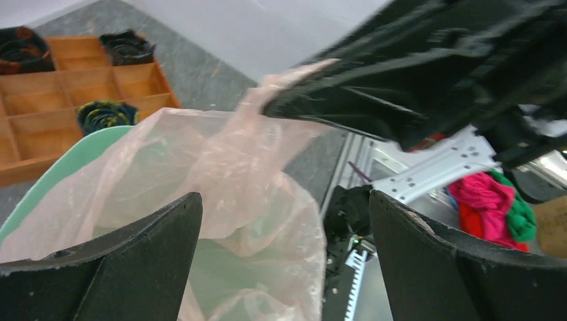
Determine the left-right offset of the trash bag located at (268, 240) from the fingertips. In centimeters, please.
left: 1.5cm
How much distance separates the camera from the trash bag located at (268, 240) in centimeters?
24.6cm
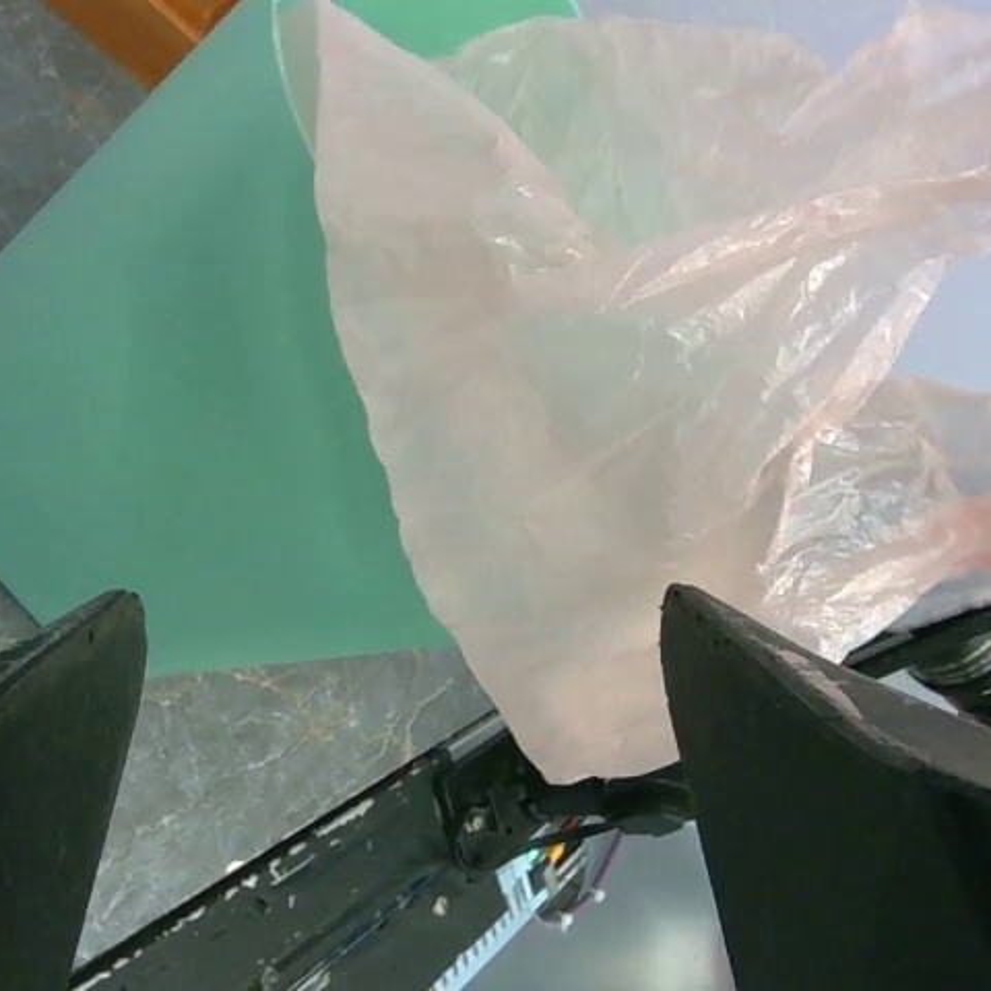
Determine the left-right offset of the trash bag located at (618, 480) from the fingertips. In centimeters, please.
right: 4.3cm
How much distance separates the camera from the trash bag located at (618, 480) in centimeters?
17.6cm
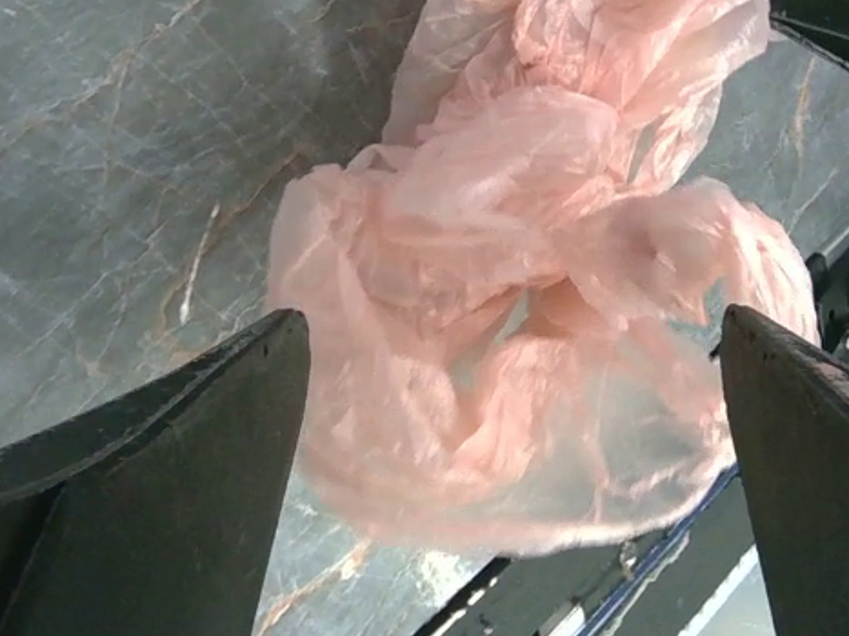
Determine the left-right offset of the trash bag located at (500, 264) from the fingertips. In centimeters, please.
left: 0.2cm
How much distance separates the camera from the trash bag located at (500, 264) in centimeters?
16.3cm
